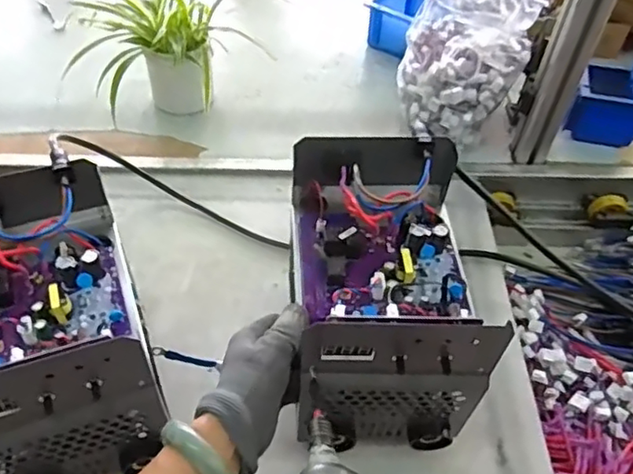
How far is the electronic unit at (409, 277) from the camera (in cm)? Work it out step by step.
Edges: (415, 137), (415, 450)
True size ≈ 28.0 cm
Apparent size = 450 − 137 = 313 px
Focal length ≈ 600 px
Distance = focal length × true size ÷ apparent size = 600 × 28.0 ÷ 313 = 53.7 cm
